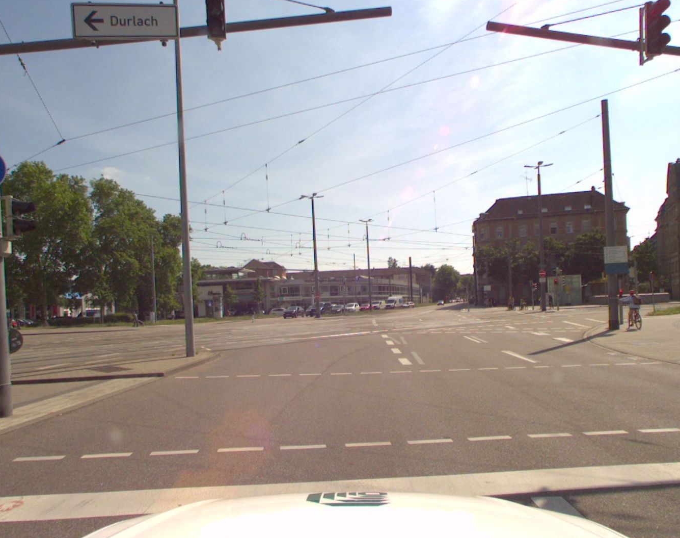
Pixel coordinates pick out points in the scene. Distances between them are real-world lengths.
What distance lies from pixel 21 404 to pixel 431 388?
272 inches

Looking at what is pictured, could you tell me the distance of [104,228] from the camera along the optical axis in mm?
63987

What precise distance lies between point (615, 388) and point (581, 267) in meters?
75.9

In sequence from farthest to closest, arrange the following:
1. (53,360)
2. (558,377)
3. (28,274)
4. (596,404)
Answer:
(28,274)
(53,360)
(558,377)
(596,404)

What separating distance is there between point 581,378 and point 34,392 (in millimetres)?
10688

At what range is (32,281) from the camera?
5808 cm

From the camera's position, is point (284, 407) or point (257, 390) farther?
point (257, 390)

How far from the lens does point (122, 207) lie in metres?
67.7

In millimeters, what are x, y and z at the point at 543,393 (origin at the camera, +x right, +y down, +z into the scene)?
(3390, 2050, 8053)

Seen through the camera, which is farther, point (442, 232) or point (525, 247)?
point (525, 247)

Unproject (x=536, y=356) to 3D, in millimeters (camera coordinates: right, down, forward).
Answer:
(5597, 2453, 13874)

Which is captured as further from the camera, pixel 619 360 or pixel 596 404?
pixel 619 360

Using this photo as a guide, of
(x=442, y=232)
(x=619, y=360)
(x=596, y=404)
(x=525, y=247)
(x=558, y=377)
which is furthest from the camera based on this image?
(x=525, y=247)

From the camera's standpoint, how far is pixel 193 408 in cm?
736

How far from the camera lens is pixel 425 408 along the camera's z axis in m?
7.11

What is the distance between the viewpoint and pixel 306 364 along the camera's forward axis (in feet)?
42.8

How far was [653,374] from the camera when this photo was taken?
10.1 metres

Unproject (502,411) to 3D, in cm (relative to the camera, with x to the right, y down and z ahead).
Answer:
(229, 198, 682)

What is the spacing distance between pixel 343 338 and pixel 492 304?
187ft

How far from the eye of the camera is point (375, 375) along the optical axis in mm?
10956

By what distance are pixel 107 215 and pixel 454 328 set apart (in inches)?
2194

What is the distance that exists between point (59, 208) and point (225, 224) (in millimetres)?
40809

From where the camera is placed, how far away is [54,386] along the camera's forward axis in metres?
10.2
